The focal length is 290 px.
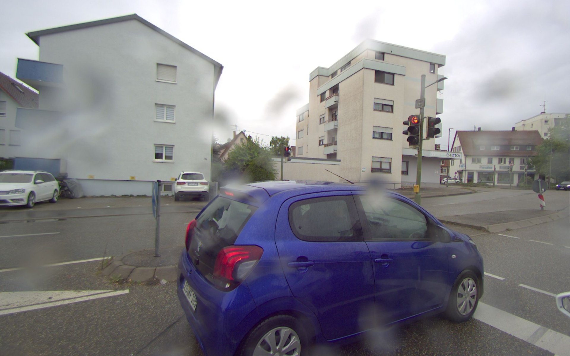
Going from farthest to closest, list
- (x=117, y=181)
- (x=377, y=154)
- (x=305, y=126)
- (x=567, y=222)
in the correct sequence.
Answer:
(x=305, y=126) → (x=377, y=154) → (x=117, y=181) → (x=567, y=222)

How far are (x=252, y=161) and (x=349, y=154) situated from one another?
55.0 ft

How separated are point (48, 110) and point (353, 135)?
24735 mm

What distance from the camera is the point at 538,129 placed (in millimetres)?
68104

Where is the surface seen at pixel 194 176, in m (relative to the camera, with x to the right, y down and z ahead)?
(-5.07, -0.20, 16.01)

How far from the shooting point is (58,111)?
16916 mm

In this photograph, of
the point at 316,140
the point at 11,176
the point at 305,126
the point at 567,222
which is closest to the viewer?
the point at 567,222

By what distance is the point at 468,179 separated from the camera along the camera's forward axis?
210ft

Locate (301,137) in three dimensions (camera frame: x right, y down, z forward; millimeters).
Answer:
(2396, -6902, 49431)

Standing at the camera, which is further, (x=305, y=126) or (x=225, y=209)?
(x=305, y=126)

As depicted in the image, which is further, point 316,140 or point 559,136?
point 559,136

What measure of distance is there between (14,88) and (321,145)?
35265mm

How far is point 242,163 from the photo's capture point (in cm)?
1783

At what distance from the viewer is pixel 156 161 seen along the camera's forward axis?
19.7 metres

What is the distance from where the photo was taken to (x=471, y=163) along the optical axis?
67.8 meters

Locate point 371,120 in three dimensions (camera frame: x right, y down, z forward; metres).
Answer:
(8.56, -5.84, 29.77)

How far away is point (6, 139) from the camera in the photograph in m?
29.6

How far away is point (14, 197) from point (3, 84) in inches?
1097

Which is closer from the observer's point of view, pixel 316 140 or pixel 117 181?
pixel 117 181

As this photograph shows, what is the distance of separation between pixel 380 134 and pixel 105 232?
25.4 meters

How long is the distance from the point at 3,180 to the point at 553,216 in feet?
69.6

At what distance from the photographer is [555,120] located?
5888 centimetres

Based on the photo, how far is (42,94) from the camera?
17.5 metres
